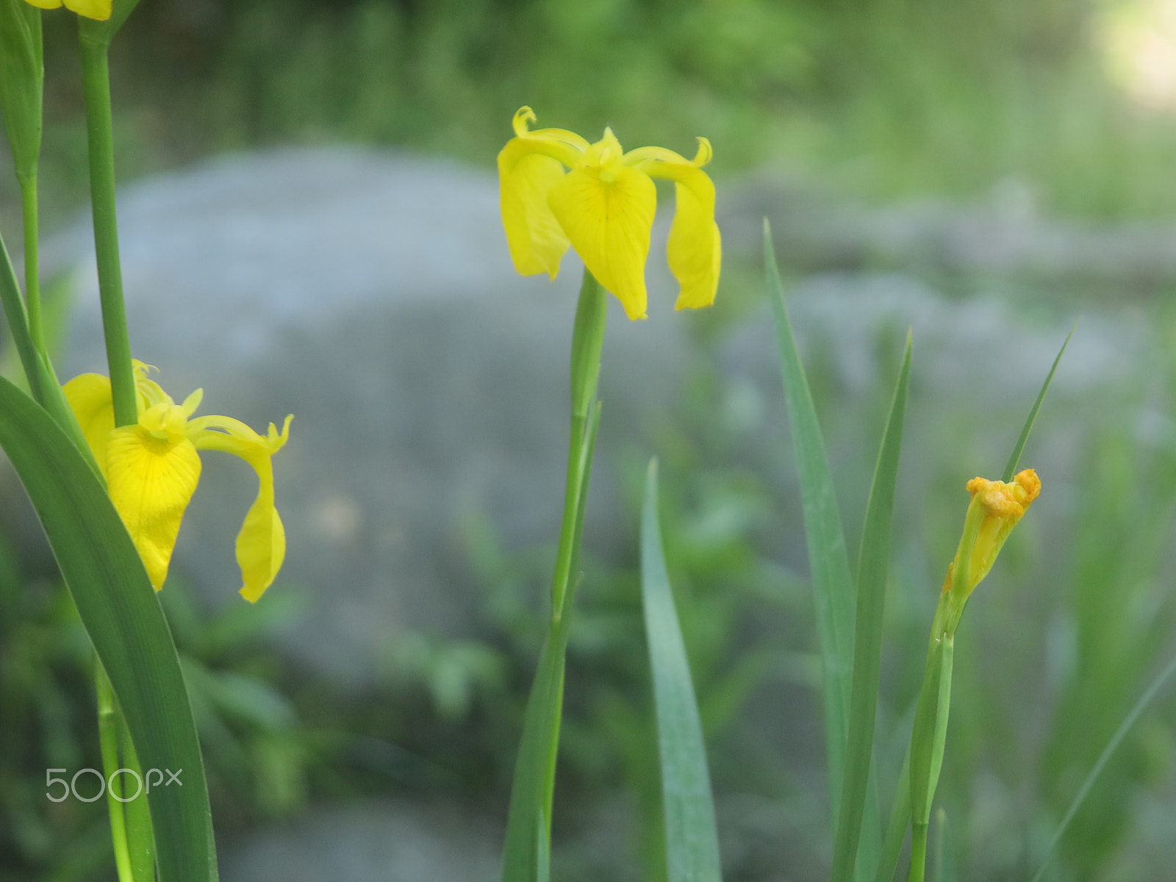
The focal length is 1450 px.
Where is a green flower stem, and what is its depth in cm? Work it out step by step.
Position in the image: (107, 221)
Endpoints: (90, 27), (125, 422)
Apparent size = sqrt((125 - 90)^2 + (422 - 27)^2) = 397 px
Physical size ≈ 13.7 cm
Distance from the camera = focal length * physical size / apparent size = 1450 * 13.7 / 397 = 50.0 cm
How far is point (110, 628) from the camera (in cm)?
51.1
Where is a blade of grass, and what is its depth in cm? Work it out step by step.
Position in the image: (820, 535)
Endpoints: (764, 225), (839, 813)
Apparent size = sqrt((839 - 764)^2 + (813 - 225)^2) = 593 px
Physical size ≈ 25.4 cm
Distance from the camera = focal length * physical size / apparent size = 1450 * 25.4 / 593 = 62.1 cm
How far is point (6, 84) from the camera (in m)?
0.510
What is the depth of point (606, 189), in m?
0.559
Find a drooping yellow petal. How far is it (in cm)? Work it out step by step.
Position in the image: (262, 511)
Endpoints: (233, 419), (268, 586)
Apparent size = sqrt((268 - 233)^2 + (586 - 419)^2) = 171 px
Physical size ≈ 6.5 cm
Distance from the camera = focal length * physical size / apparent size = 1450 * 6.5 / 171 = 55.1 cm
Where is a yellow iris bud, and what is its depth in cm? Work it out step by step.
Position in the image: (988, 528)
Endpoints: (952, 593), (1027, 468)
Apparent size = sqrt((1027 - 952)^2 + (593 - 468)^2) = 146 px
Physical size ≈ 5.5 cm
Distance from the camera = focal length * physical size / apparent size = 1450 * 5.5 / 146 = 54.6 cm
